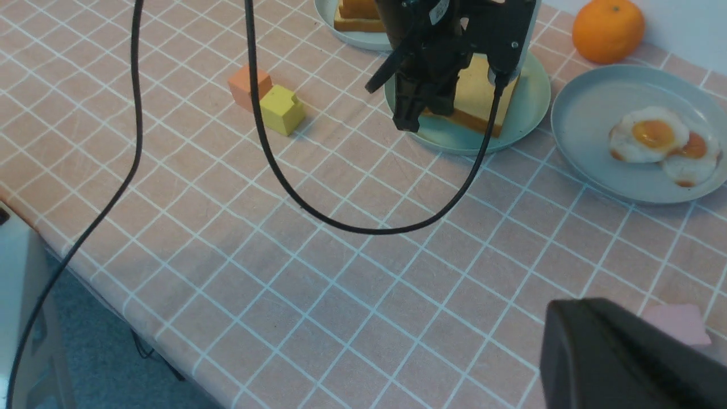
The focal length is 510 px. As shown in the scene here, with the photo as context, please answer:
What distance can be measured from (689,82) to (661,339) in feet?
1.964

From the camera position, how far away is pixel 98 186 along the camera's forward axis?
55.7cm

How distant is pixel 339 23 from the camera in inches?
25.77

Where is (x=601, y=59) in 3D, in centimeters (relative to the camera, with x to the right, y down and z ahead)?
(27.1, -18.4, 61.9)

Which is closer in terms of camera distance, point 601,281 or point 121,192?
point 601,281

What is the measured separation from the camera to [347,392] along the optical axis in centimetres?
43.7

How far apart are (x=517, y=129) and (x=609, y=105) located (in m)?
0.113

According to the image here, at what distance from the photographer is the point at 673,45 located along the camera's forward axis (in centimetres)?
62.5

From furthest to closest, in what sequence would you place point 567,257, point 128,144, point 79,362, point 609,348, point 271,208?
point 79,362, point 128,144, point 271,208, point 567,257, point 609,348

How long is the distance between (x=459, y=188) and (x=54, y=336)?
472 millimetres

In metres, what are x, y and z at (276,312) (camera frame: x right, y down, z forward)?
(-0.091, 0.091, 0.476)

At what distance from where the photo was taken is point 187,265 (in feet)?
1.656

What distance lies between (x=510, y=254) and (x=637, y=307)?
4.68 inches

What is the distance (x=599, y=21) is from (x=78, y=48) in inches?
25.50

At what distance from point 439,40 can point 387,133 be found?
177 millimetres

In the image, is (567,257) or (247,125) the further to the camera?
(247,125)

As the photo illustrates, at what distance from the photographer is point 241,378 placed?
0.447 metres

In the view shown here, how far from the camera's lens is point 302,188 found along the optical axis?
547mm

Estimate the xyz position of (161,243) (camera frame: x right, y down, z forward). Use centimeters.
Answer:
(-21.4, 3.0, 51.8)

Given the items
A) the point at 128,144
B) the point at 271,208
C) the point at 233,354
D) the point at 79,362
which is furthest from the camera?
the point at 79,362

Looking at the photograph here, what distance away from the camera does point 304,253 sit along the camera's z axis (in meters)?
0.507

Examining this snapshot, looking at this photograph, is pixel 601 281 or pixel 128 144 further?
pixel 128 144

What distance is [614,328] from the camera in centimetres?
9.5
